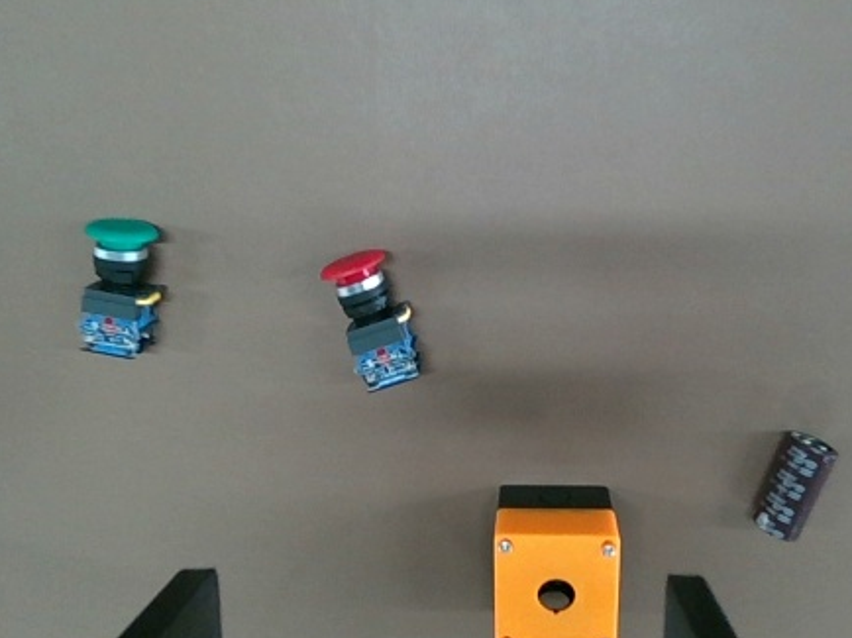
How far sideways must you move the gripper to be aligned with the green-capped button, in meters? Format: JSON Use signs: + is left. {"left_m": 0.205}
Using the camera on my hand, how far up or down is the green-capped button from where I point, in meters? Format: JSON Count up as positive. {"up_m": 0.075}
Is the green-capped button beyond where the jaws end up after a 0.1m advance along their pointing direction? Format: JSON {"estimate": true}
